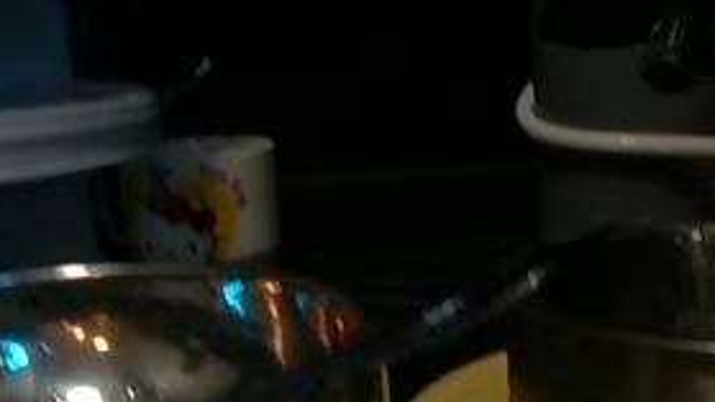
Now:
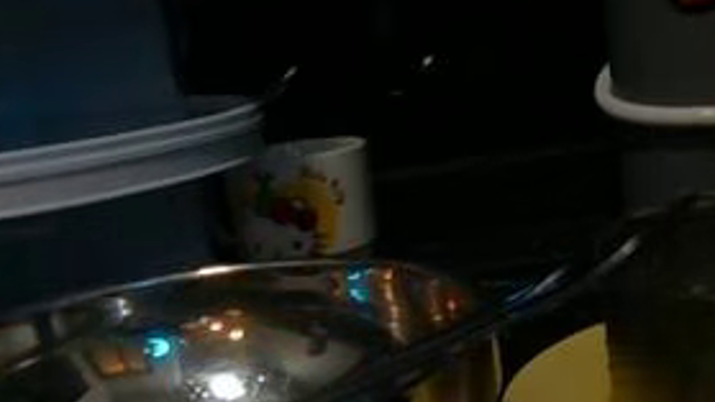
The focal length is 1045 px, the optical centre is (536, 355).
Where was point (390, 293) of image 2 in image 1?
[275, 308]
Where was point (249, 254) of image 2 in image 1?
[138, 253]
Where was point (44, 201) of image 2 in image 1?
out of view
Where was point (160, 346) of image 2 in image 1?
[13, 352]
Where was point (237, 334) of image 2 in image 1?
[101, 343]
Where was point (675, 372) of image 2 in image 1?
out of view
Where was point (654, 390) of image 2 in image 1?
out of view
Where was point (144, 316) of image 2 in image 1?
out of view
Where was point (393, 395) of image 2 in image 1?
out of view
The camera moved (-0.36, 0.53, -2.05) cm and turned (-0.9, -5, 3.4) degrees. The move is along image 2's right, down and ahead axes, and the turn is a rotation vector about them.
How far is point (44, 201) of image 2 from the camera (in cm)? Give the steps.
Same point in image 1: out of view, so can't triangulate
Estimated depth ≈ 40.7 cm
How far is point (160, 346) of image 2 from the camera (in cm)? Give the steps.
Same point in image 1: (13, 352)
Lens distortion: small
Without the rotation = (13, 352) rotated by (0.9, 5, -3.4) degrees = (123, 363)
Parallax in x = 123 - 160 = -37 px
Pixels from centre = 123 - 536 = -413 px
Depth = (focal length · move right - pixels from centre · move ahead) / parallax = (1045 · (-0.36) - (-413) · (-2.05)) / (-37) = (-376.2 - 846.65) / (-37) = -1222.85 / (-37) = 33.0 cm
